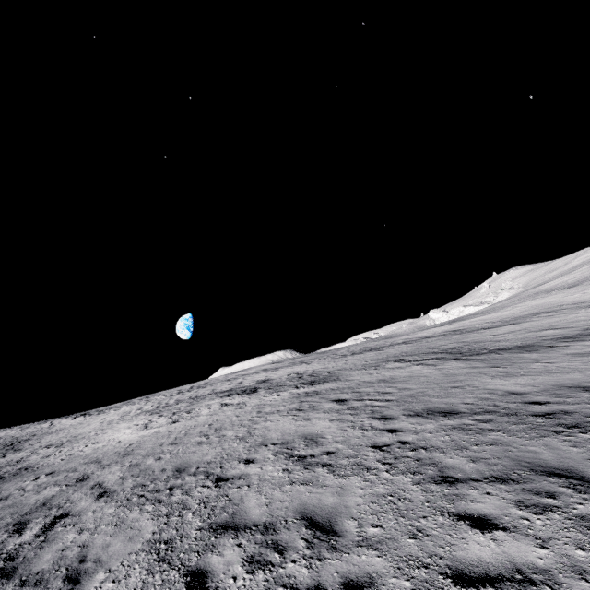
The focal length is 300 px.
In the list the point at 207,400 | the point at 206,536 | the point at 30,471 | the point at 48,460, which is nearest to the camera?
the point at 206,536

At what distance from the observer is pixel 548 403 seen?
812 centimetres

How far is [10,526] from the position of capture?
7.59 meters

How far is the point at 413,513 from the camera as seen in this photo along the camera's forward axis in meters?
4.69

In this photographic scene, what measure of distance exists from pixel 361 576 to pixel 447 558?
111cm

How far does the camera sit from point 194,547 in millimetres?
5008

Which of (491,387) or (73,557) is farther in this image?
(491,387)

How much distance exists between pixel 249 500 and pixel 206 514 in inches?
34.8

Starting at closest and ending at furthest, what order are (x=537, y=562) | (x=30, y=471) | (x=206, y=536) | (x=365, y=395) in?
(x=537, y=562), (x=206, y=536), (x=365, y=395), (x=30, y=471)

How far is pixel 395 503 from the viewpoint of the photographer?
16.5 ft

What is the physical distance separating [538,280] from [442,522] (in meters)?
97.8

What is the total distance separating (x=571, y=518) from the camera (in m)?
3.95

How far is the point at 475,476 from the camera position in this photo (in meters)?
5.35

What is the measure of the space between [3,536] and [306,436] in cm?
784

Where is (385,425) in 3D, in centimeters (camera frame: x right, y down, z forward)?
(272, 391, 884)

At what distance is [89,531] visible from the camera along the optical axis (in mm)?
6367

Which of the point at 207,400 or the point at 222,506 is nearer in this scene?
the point at 222,506

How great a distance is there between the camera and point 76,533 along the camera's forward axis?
21.0 ft

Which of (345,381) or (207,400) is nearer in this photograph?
(345,381)

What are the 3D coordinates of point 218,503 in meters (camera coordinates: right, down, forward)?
(-1.65, 4.47, 6.31)

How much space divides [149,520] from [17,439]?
1734 inches

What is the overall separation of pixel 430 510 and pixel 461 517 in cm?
46

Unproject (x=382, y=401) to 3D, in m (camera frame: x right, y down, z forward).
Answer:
(3.41, 4.17, 11.55)
